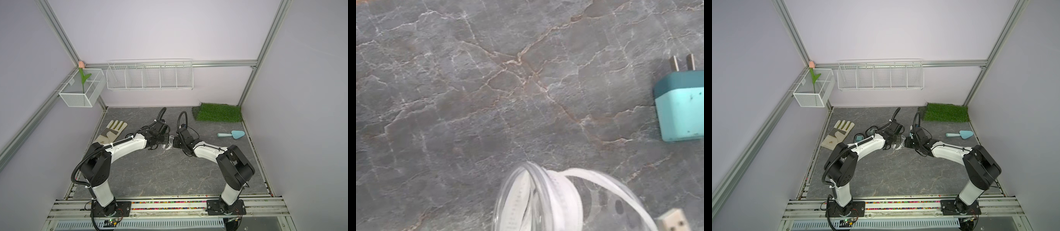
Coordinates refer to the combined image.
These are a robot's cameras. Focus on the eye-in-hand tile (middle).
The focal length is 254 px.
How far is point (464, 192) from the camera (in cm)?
17.7
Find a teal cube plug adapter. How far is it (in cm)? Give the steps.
Location: (690, 105)
Edges: (685, 70), (695, 138)
Size in the image = √((695 − 685)² + (138 − 70)²) = 69 px
Physical size ≈ 4.6 cm
Depth = focal length × physical size ÷ size in the image = 254 × 4.6 ÷ 69 = 16.9 cm
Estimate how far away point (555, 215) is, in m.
0.12
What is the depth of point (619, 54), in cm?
20.7
